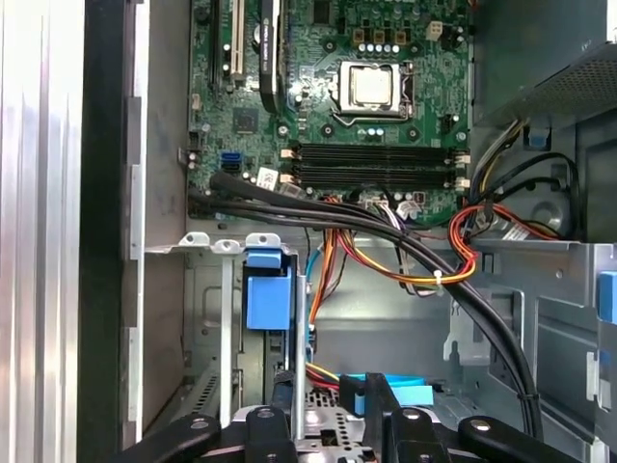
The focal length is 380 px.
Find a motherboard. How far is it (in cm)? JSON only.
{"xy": [320, 96], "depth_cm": 33.2}
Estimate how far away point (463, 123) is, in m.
0.337
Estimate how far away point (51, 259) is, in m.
0.340
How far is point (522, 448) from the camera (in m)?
0.094
